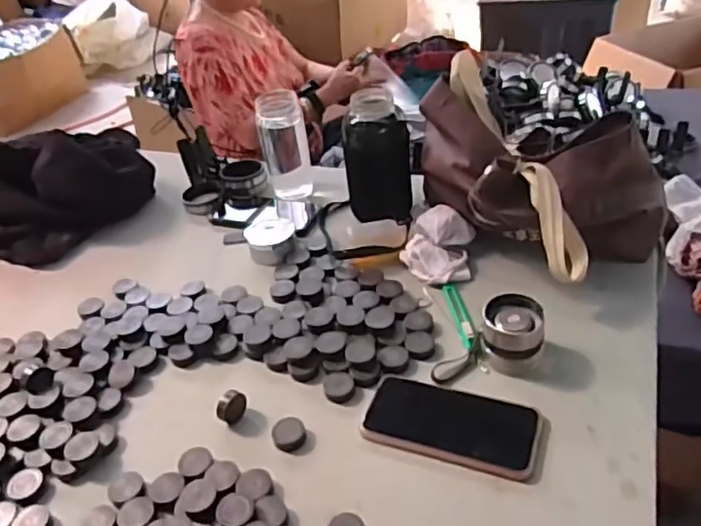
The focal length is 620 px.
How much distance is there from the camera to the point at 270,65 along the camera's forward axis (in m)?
1.59

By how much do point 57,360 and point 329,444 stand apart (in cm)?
35.4

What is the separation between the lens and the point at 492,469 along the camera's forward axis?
0.57 metres

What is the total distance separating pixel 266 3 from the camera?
226.2 centimetres

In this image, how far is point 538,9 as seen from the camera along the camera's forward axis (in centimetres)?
237.3

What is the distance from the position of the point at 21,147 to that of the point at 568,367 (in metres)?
0.85

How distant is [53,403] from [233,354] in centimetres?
19.5

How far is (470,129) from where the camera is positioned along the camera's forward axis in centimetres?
72.3

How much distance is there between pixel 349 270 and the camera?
0.81m

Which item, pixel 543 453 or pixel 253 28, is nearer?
pixel 543 453

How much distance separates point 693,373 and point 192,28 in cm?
127.6

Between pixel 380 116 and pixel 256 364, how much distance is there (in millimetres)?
359

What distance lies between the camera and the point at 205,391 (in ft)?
2.27

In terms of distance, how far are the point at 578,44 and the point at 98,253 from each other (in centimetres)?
211.2

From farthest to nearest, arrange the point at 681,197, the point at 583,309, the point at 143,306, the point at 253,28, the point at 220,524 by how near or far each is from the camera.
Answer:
the point at 253,28 > the point at 681,197 > the point at 143,306 > the point at 583,309 > the point at 220,524

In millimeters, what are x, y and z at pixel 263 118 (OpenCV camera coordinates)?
(-126, -210, 904)

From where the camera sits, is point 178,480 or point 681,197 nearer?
point 178,480

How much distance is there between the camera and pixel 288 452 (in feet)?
2.00

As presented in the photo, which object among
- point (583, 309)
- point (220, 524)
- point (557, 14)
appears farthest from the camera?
point (557, 14)

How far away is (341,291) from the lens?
77.5cm

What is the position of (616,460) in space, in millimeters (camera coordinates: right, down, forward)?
(242, 180, 569)

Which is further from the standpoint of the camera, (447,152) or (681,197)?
(681,197)

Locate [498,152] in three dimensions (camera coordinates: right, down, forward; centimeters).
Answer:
(16.8, -12.5, 71.1)
